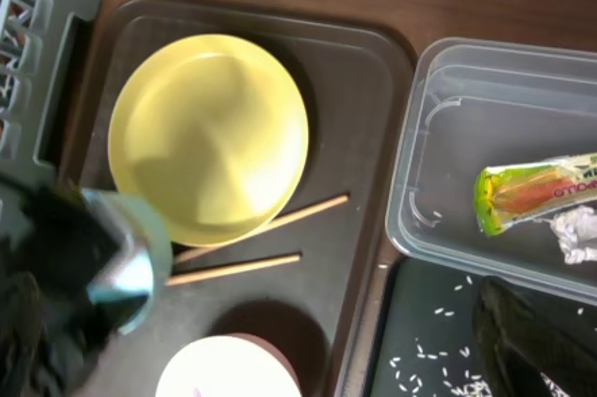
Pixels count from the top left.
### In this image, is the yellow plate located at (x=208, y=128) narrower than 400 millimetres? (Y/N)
Y

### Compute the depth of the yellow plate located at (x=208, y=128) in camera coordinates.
401 millimetres

